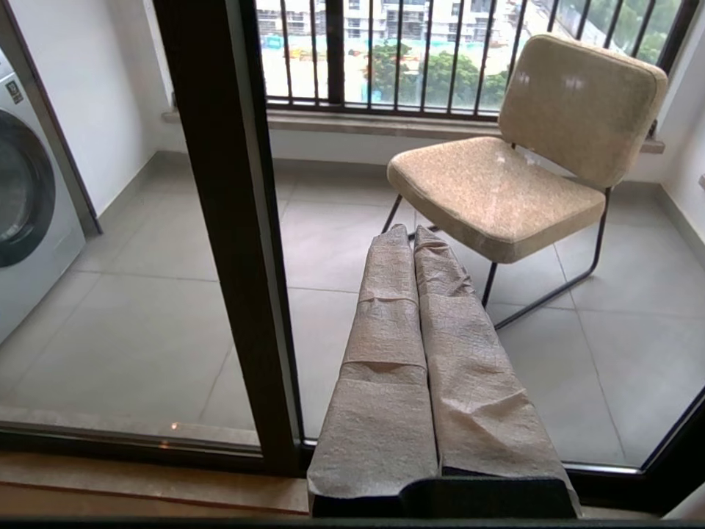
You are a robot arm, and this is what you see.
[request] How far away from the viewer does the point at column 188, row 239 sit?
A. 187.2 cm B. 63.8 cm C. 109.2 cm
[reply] A
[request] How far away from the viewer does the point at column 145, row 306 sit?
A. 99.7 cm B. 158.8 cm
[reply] B
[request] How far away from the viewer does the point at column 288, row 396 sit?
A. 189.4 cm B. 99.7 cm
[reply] B
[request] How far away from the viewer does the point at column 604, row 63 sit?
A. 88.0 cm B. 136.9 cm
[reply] B
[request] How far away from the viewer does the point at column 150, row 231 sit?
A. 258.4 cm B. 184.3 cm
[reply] B
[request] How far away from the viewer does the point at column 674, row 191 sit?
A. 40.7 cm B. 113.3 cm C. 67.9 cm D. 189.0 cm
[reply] D
